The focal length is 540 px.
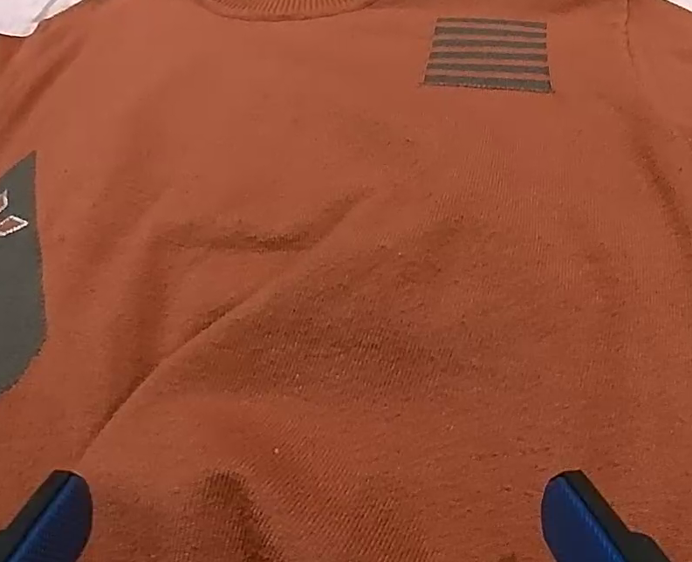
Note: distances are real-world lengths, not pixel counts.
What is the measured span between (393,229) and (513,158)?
6.9cm

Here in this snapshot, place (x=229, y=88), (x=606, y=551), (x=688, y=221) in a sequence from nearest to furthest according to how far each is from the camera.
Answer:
(x=606, y=551) → (x=688, y=221) → (x=229, y=88)

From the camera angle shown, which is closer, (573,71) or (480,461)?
(480,461)

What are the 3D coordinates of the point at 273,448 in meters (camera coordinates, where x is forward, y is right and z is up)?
(0.151, -0.021, -0.049)

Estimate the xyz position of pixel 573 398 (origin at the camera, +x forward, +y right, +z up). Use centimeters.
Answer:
(15.6, 7.3, -3.6)

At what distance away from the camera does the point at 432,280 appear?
183 millimetres

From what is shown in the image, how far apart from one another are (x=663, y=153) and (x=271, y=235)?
175mm

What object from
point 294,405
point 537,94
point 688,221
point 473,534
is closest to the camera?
point 473,534

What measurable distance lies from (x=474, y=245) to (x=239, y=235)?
91mm

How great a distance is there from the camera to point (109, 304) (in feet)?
0.631

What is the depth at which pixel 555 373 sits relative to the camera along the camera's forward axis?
16.2 cm

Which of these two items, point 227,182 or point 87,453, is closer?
point 87,453

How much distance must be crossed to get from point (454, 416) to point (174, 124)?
0.202m

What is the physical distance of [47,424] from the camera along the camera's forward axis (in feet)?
0.543

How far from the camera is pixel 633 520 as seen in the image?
0.426 feet

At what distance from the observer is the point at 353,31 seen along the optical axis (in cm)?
30.3

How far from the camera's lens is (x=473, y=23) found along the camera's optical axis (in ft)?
0.964

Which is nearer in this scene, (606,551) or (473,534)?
(606,551)

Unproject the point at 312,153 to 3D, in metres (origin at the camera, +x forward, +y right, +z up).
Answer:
(0.235, -0.014, 0.057)

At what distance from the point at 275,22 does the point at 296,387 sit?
26.1cm

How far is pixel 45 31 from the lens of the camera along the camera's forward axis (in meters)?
0.377

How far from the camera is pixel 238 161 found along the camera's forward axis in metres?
0.237

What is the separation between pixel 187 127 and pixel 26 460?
176 mm
